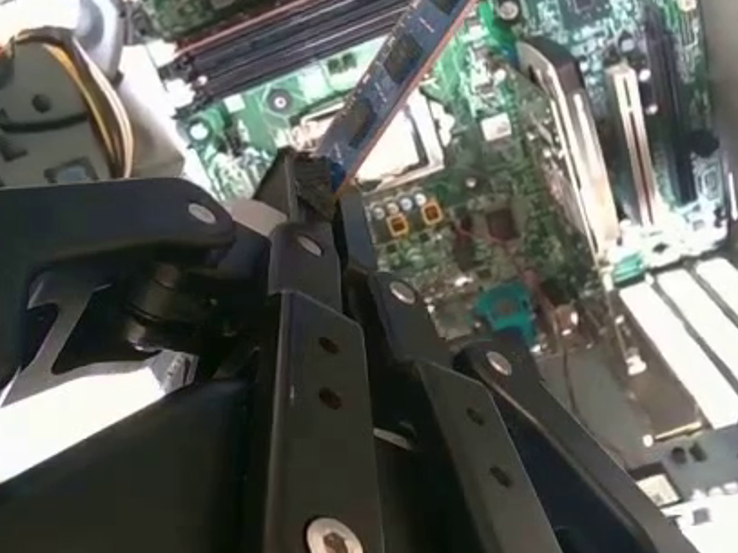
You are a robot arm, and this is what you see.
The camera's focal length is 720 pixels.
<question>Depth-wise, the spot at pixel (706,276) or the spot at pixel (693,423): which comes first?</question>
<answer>The spot at pixel (693,423), I think.</answer>
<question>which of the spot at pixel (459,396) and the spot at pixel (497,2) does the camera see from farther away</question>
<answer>I think the spot at pixel (497,2).</answer>
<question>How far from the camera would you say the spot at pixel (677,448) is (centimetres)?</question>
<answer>It's 31.4 cm away.</answer>
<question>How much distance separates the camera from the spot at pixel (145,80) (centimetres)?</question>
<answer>34.2 cm, roughly.</answer>
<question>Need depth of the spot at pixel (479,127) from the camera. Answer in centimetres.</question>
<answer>It's roughly 36.1 cm from the lens.</answer>
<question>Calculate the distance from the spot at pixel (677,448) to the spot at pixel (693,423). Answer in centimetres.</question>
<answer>I get 1.7 cm.</answer>
